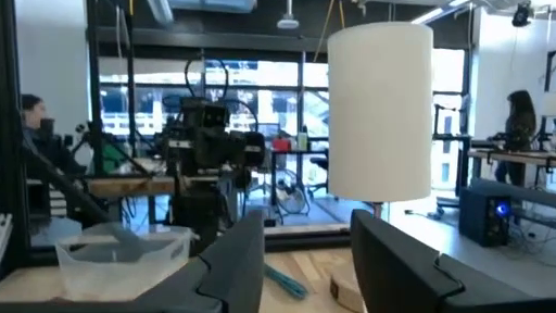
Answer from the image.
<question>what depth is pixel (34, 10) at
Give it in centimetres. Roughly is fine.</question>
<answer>about 351 centimetres</answer>
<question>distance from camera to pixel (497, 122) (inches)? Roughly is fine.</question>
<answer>about 194 inches</answer>
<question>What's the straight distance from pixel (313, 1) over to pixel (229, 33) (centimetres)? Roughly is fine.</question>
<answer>about 131 centimetres</answer>
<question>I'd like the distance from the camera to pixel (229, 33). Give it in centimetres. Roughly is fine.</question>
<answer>about 502 centimetres</answer>
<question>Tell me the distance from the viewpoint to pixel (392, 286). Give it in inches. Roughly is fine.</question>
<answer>about 3 inches</answer>
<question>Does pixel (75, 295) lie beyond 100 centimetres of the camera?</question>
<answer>no</answer>
